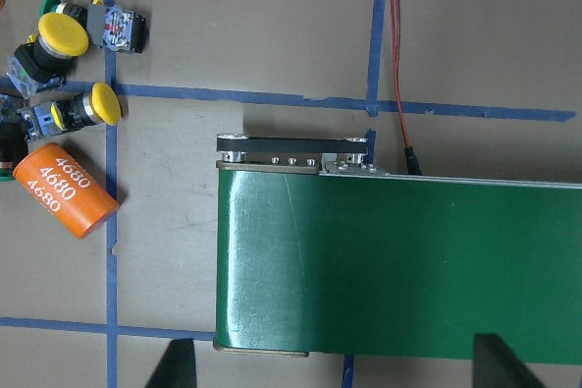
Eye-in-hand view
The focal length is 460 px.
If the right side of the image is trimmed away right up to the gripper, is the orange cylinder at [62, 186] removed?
no
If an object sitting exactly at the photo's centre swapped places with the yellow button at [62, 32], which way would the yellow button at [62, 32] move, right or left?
right
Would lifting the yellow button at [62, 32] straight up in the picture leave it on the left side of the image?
yes
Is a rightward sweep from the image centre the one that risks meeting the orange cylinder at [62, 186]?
no
